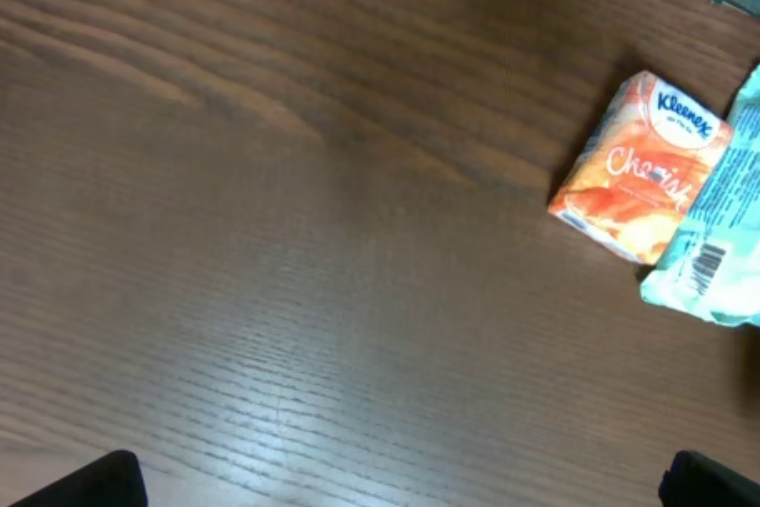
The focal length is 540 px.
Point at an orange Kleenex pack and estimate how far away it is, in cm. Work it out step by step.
Position in the image: (659, 140)
Edge pixels: (598, 239), (687, 95)
Span in pixels = sqrt((687 - 598)^2 + (239 - 95)^2) = 169 px
True span ≈ 7.5 cm
Distance from the camera = focal length * true span / span in pixels = 540 * 7.5 / 169 = 24.0 cm
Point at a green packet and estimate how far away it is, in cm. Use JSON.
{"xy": [737, 274], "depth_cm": 24.8}
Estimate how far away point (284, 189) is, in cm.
26.0
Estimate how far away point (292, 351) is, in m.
0.27
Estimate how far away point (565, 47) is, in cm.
26.4
